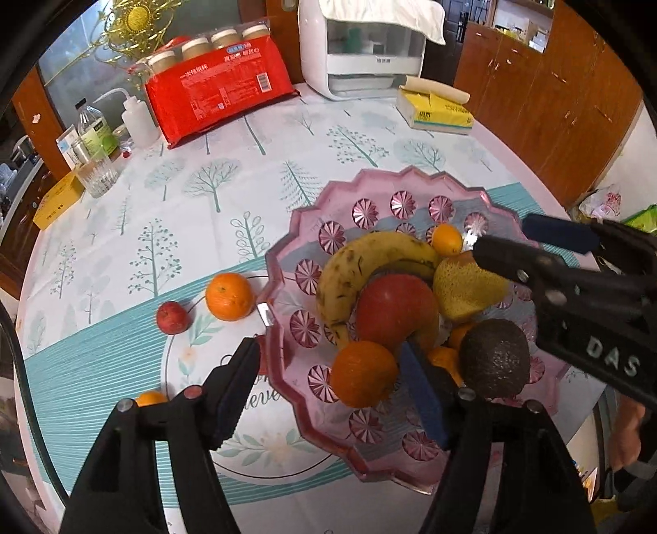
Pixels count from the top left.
By my estimate, point (x=284, y=371) is 143 mm from the camera.
Looking through the camera, point (x=465, y=86) is about 1378 mm away.
In this image, the depth of point (x=523, y=150) is roughly 1213 mm.
In this photo, of point (x=530, y=354) and point (x=203, y=271), the one closer to the camera is point (x=530, y=354).
Comparing point (x=299, y=177) and point (x=239, y=340), the more distant object is point (x=299, y=177).
Measured in 3D, the distance from point (x=239, y=340) to point (x=530, y=354) is 274 mm.
